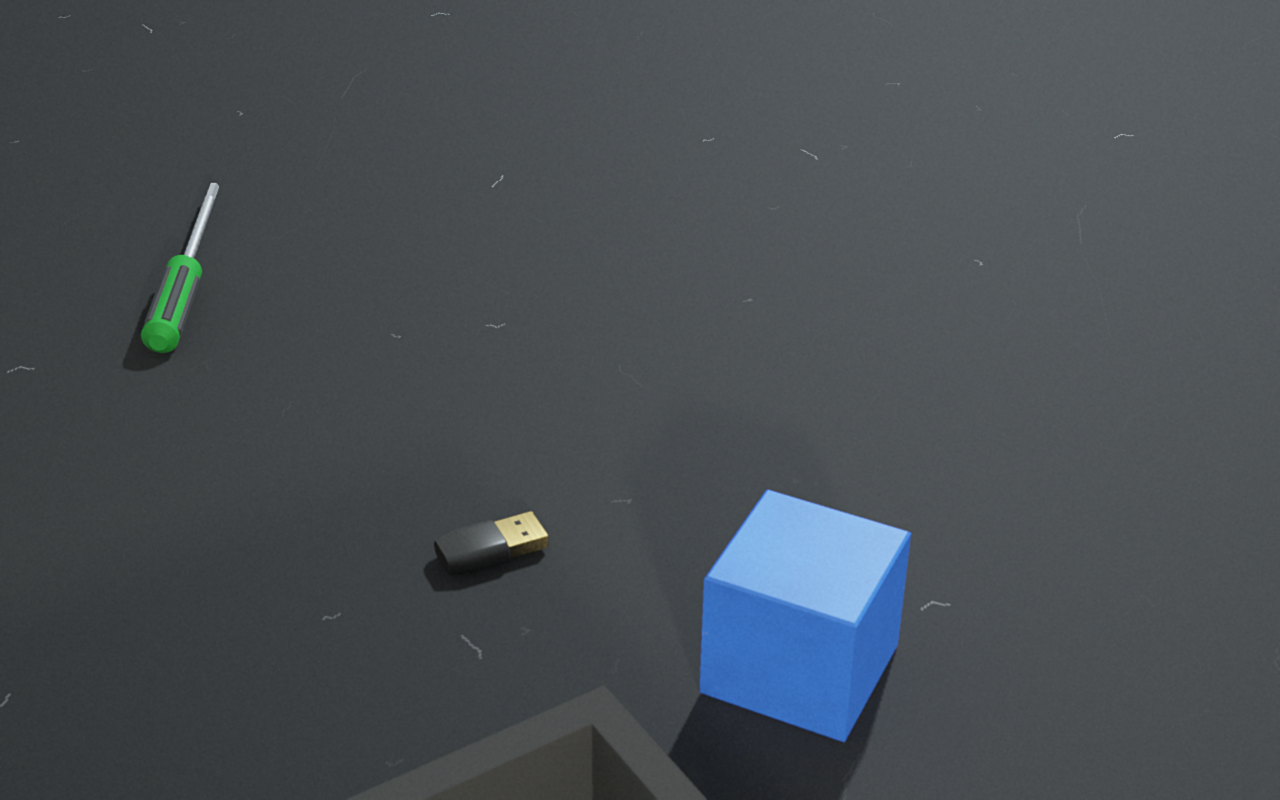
Which is farther out, the spot at 449,378 or the plug located at 489,543?
Answer:
The spot at 449,378.
the spot at 576,139 or the cube located at 803,613 nearer to camera
Answer:
The cube located at 803,613.
Camera-to-screwdriver located at 177,289 range?
Answer:
616 mm.
Tell me which of the spot at 321,83 and the spot at 744,495 is more distant from the lens.
Answer:
The spot at 321,83.
does the spot at 782,687 sit closer to the lens than the spot at 500,746 does
True or false?
Answer:
False.
